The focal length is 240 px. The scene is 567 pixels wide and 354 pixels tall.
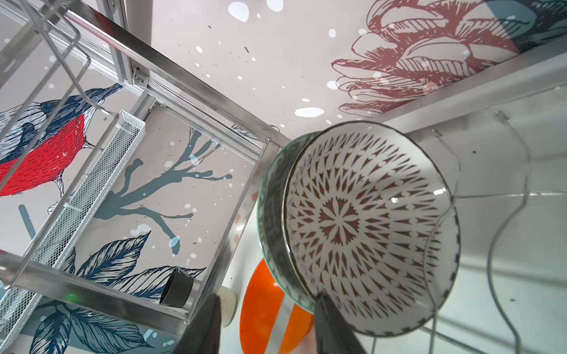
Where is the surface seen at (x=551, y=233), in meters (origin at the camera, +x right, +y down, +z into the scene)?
(0.163, 0.032, 0.161)

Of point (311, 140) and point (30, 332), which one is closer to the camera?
point (311, 140)

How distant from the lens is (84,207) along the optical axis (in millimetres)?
481

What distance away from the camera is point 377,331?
5.28 inches

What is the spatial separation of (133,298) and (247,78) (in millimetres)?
388

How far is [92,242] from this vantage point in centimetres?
51.7

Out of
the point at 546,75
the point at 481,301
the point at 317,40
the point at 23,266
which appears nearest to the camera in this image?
the point at 23,266

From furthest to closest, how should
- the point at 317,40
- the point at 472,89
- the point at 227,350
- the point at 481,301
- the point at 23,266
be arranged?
the point at 227,350 > the point at 317,40 > the point at 472,89 > the point at 481,301 > the point at 23,266

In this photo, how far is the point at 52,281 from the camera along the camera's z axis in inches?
5.47

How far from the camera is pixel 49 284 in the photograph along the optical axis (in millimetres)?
138

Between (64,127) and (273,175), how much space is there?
61.1 centimetres

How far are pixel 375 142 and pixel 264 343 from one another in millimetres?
243

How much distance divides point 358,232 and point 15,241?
2.183 feet

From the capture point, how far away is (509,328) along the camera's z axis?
6.19 inches

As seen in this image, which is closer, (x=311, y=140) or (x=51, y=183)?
(x=311, y=140)

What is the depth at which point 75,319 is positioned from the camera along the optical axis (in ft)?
1.614

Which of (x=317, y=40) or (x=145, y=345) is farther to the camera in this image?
(x=145, y=345)

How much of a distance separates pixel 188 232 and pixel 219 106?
493 mm

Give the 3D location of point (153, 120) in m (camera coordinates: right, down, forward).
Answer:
(-0.340, -0.139, 0.598)

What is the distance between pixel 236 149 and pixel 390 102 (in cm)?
43.2

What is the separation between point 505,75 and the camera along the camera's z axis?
0.229m

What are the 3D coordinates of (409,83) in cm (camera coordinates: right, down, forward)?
(16.7, -11.7, 32.7)

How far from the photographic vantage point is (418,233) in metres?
0.175
